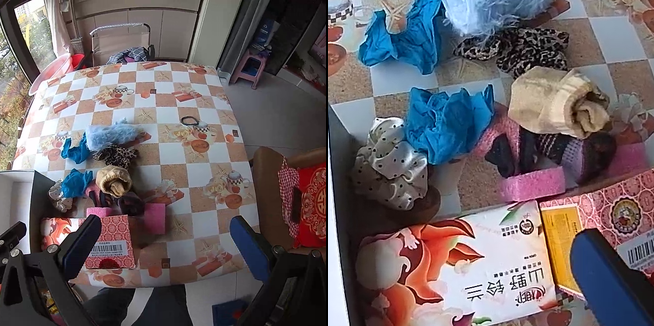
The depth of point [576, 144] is thirty-two centimetres.
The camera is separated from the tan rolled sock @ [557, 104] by twenty-seven centimetres.
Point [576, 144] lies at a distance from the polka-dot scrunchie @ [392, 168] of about sixteen centimetres.
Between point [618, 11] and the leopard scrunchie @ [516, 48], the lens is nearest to the leopard scrunchie @ [516, 48].
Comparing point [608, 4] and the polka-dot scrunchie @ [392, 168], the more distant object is point [608, 4].
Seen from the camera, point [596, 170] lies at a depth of thirty-two centimetres.
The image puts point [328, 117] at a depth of twenty-three centimetres.
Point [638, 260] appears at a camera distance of twenty centimetres.
